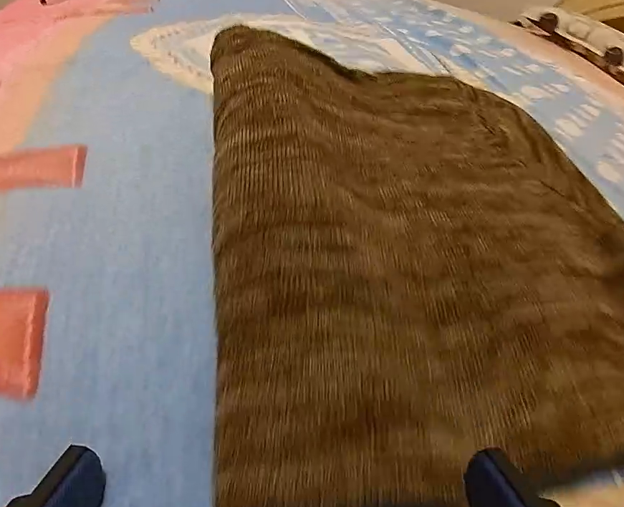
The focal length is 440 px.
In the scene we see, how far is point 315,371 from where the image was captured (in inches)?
4.68

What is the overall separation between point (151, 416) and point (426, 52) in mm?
533

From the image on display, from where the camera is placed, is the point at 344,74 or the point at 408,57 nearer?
the point at 344,74

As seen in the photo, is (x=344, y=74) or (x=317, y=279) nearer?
(x=317, y=279)

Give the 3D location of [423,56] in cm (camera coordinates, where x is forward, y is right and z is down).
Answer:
(48.6, 13.5, -24.1)

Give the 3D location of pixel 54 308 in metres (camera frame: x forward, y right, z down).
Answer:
(0.140, -0.093, 0.017)

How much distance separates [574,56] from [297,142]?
1.294 meters

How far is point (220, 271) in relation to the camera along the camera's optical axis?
0.148 metres

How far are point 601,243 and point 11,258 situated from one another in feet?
0.902

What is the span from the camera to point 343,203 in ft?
0.534

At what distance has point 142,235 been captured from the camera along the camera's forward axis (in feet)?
0.579

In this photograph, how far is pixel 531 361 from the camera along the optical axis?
140 mm

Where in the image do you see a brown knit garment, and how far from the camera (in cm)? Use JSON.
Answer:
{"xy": [408, 276], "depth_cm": 15.4}

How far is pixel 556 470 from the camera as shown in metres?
0.115

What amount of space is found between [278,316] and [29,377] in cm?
8.5

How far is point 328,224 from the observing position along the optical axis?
5.99 inches

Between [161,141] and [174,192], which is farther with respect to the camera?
[161,141]

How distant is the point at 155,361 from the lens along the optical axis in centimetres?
13.2
